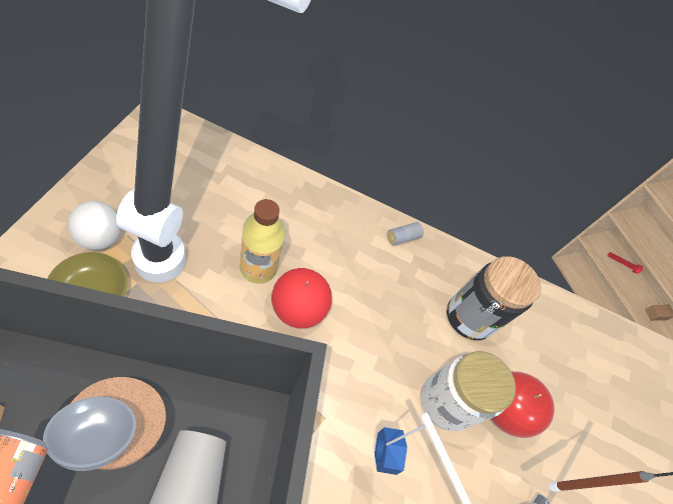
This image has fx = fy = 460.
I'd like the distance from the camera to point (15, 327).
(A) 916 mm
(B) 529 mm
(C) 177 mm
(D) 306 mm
(B)
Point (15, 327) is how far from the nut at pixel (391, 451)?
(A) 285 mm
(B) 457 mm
(B)
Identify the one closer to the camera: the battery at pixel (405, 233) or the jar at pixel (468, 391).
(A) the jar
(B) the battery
(A)
